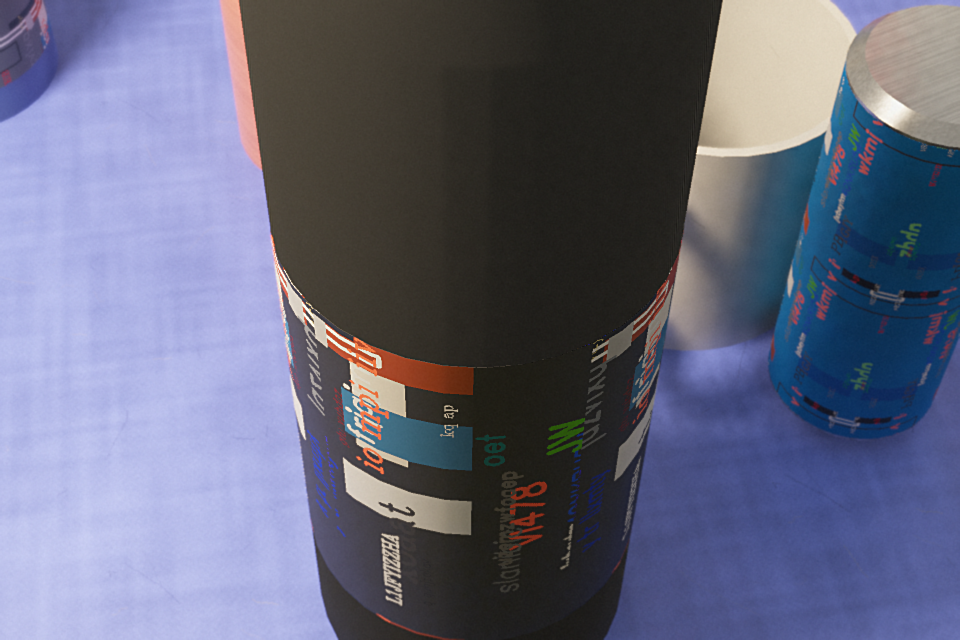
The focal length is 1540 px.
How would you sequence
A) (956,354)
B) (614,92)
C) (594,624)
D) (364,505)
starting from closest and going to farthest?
(614,92) < (364,505) < (594,624) < (956,354)

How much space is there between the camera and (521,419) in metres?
0.31

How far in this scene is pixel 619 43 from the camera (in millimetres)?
243

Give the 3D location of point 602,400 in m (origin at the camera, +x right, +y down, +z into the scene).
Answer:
(0.026, 0.017, 0.323)

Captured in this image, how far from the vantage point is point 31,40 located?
0.55m

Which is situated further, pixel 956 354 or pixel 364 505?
pixel 956 354

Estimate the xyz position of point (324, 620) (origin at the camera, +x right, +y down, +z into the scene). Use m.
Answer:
(-0.044, 0.085, 0.436)

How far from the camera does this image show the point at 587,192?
267mm

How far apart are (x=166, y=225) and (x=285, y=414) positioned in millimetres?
92

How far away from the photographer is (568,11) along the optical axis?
237 mm

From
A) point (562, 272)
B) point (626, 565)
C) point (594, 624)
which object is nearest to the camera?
point (562, 272)

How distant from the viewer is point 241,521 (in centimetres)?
45.6

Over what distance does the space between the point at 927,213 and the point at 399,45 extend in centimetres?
20.0

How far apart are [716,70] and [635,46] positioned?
0.28m

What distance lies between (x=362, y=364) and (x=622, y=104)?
85 millimetres

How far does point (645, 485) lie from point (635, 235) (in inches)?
7.61

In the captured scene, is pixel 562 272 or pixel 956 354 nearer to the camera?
pixel 562 272

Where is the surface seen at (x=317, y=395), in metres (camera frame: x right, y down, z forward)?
(-0.035, 0.016, 0.334)

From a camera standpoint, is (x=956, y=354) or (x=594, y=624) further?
(x=956, y=354)

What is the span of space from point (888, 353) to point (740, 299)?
5.8cm

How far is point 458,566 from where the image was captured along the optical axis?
360mm

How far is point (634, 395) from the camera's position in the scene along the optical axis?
335mm

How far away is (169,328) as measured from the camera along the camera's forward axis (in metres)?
0.50
